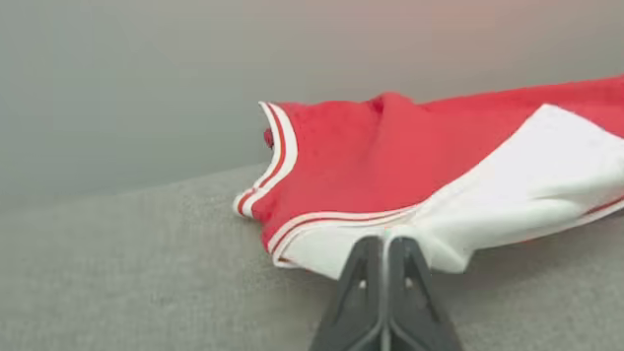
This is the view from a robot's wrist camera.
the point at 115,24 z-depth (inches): 18.0
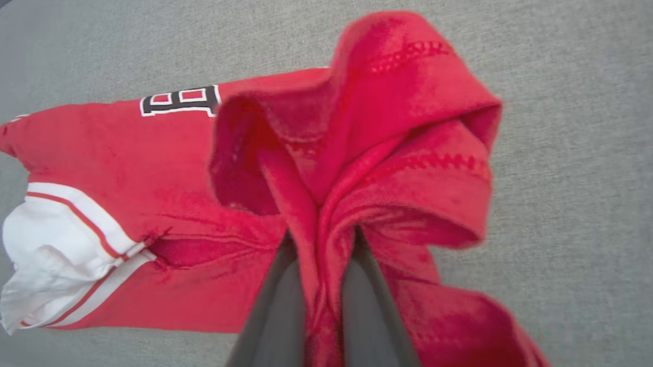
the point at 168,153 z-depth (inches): 7.1
